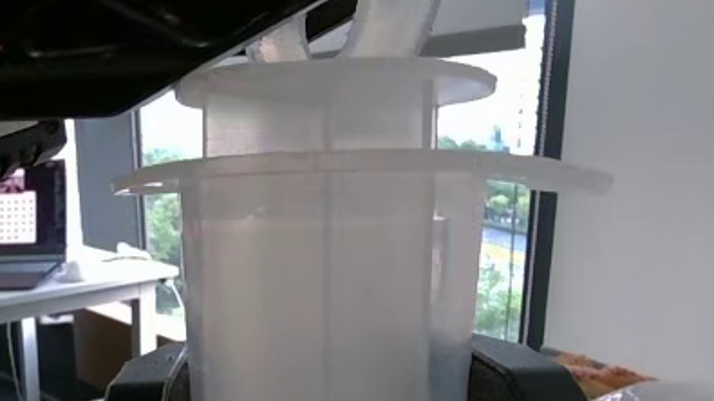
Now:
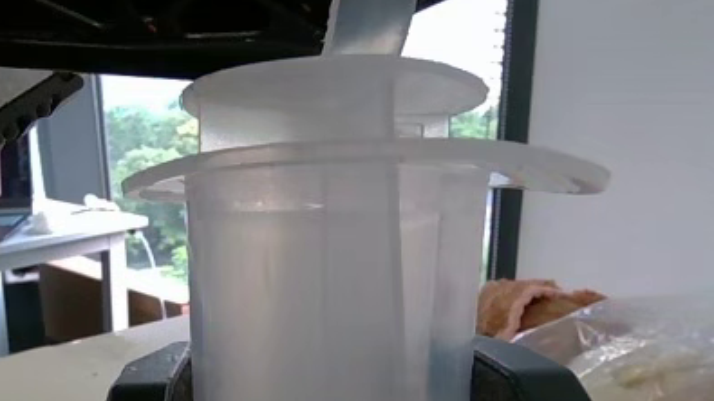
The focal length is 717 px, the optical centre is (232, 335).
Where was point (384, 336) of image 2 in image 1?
moved
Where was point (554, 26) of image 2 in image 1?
[585, 96]
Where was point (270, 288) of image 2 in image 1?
moved
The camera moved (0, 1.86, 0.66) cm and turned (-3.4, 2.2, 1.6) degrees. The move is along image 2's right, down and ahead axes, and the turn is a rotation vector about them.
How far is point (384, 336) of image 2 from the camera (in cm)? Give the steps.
In image 1: it moved, so can't triangulate
Depth: about 7.6 cm
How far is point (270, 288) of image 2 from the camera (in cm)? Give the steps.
In image 1: it moved, so can't triangulate
Depth: about 7.8 cm
